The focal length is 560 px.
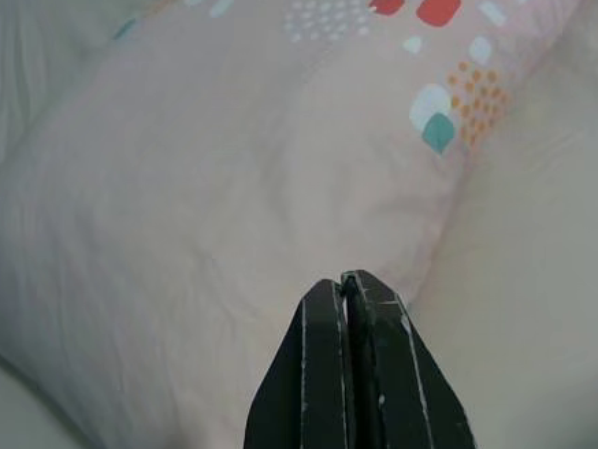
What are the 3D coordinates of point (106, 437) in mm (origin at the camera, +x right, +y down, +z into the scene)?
(-100, 110, 284)

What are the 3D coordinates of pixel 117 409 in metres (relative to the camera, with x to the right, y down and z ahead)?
(-0.093, 0.094, 0.279)

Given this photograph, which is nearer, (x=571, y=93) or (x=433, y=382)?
(x=433, y=382)

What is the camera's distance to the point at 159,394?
27.0 cm

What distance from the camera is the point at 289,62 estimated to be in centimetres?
35.5

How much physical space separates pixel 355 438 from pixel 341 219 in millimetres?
233

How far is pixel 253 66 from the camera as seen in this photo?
0.360 metres

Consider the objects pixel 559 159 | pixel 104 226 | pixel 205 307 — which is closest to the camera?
pixel 205 307

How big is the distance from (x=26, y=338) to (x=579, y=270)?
0.358 metres

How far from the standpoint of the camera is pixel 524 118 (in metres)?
0.445

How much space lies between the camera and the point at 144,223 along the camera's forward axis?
0.312m

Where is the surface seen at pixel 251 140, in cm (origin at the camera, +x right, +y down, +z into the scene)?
(-2.8, -4.9, 32.5)

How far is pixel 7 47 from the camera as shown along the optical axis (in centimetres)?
74.3

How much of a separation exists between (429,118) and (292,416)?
0.954ft

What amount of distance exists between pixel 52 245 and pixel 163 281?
0.275 ft

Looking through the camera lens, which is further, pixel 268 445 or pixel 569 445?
pixel 569 445

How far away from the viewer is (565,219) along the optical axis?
397 millimetres

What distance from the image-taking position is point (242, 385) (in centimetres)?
26.4

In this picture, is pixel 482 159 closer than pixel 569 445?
No

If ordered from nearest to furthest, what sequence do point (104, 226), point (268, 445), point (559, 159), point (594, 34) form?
point (268, 445)
point (104, 226)
point (559, 159)
point (594, 34)

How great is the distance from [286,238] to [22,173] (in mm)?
205

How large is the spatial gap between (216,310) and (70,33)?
600 millimetres

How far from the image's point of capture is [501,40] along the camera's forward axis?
37.2 centimetres
